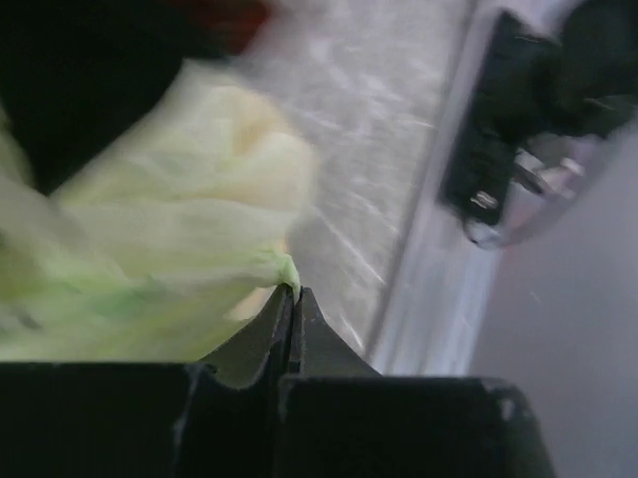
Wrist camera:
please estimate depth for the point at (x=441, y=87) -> 358 mm
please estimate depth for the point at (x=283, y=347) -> 89 mm
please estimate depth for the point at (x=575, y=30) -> 272 mm
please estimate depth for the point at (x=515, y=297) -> 375 mm
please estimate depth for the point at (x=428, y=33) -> 357 mm
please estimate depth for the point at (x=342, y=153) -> 316 mm
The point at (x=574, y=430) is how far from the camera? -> 394 mm
